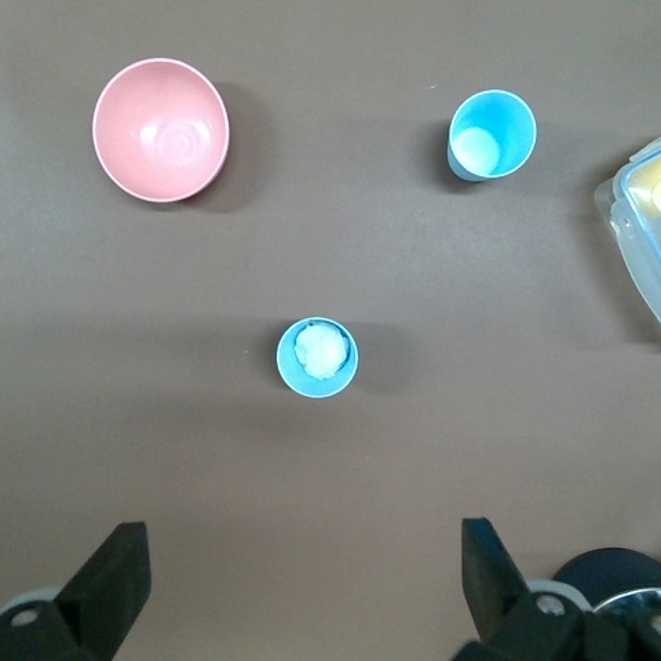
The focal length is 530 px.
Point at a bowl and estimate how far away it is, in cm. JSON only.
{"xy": [160, 130], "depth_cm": 55.0}
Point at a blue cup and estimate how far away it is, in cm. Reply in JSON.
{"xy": [493, 130], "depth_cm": 53.4}
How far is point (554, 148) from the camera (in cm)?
54.7
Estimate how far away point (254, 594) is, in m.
0.616
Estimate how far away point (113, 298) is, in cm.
58.3
